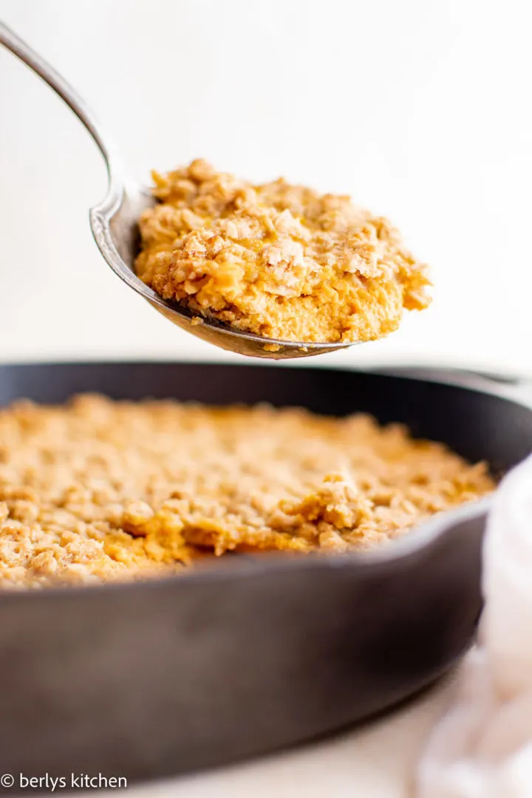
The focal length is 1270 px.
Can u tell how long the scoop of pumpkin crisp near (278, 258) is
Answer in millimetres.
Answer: 80
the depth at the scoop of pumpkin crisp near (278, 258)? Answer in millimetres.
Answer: 333
